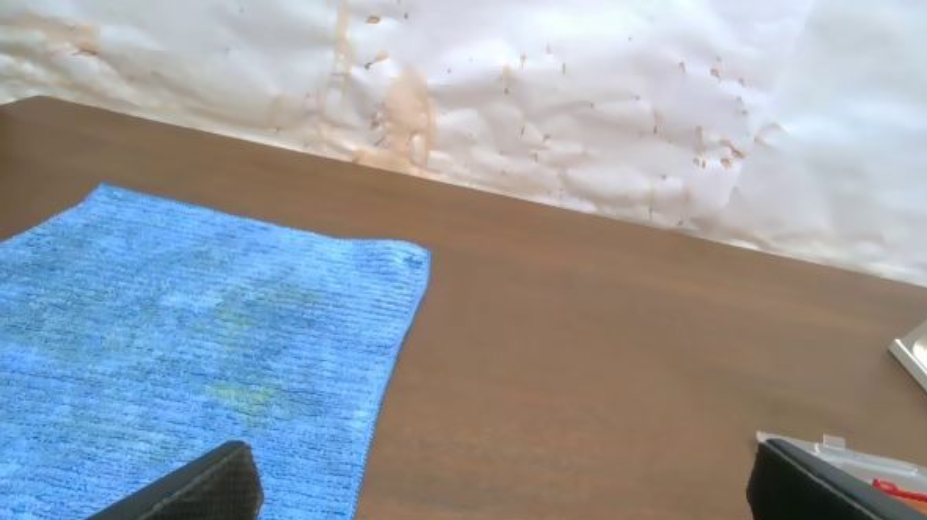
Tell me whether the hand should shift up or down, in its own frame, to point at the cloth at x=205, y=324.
Down.
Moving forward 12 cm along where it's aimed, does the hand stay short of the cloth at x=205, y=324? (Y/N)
Y.
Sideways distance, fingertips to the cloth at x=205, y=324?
Left: 202 mm.
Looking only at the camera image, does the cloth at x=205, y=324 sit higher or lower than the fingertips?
Higher.
